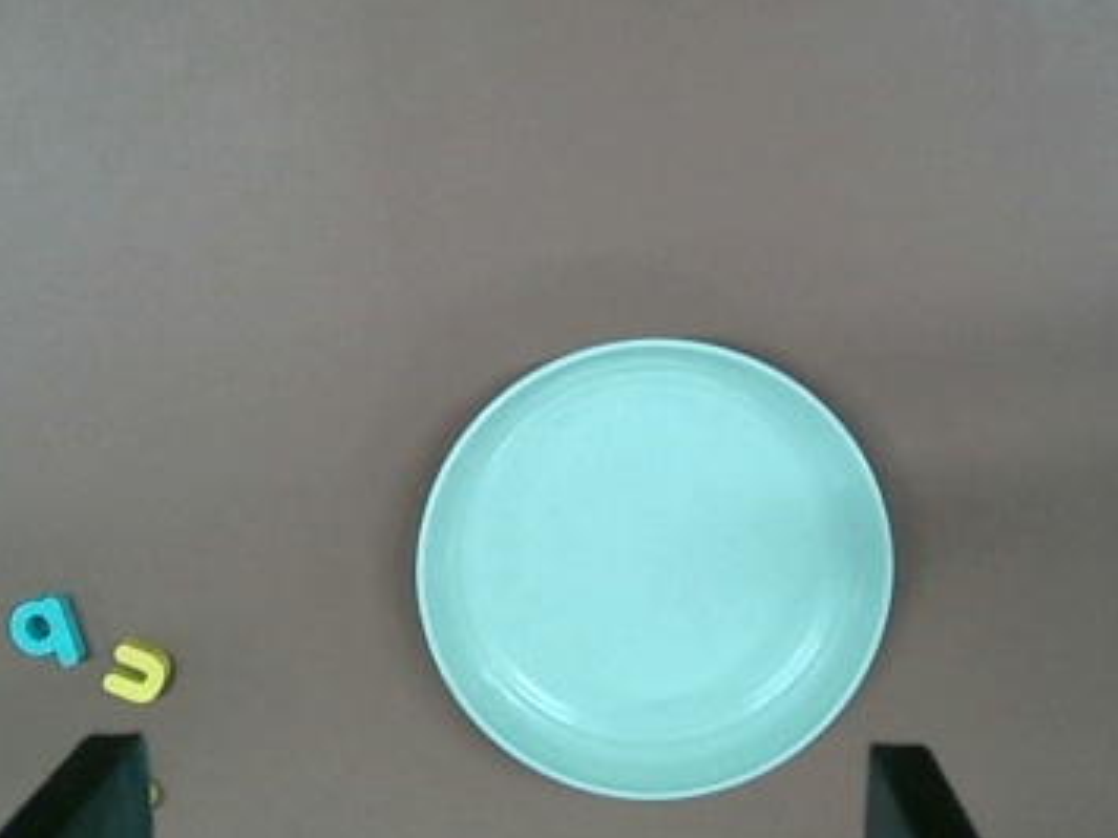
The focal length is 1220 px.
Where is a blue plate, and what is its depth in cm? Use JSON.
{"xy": [659, 540], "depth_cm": 52.9}
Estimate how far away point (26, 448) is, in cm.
52.5
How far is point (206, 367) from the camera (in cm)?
52.2
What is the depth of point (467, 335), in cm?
52.1
